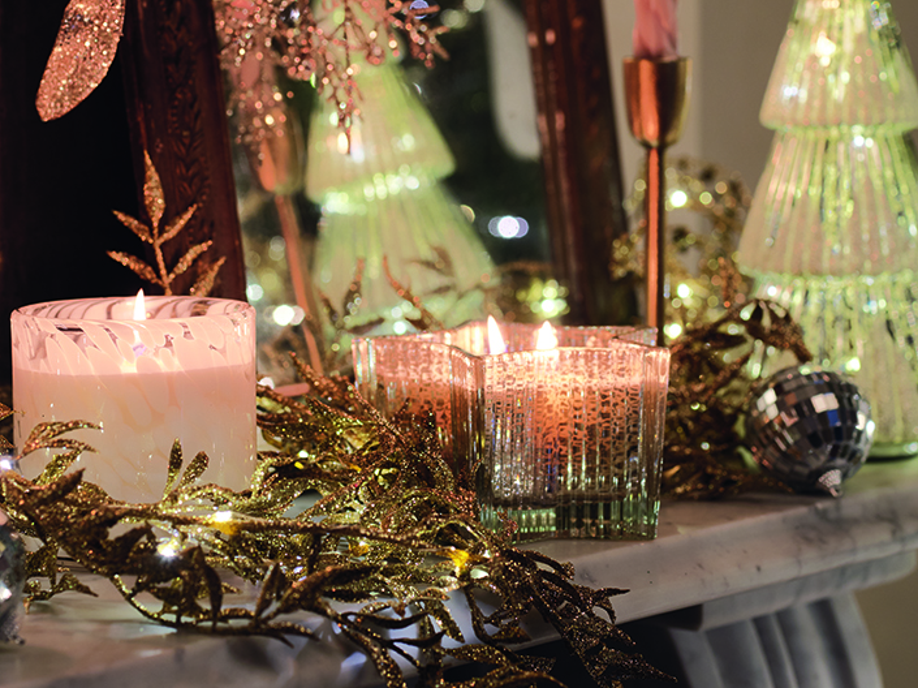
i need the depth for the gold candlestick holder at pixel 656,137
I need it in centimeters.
105.9 cm
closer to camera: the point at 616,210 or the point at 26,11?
the point at 26,11
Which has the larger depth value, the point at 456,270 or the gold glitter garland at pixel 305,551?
the point at 456,270
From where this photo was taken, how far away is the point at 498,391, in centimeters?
93.6 cm
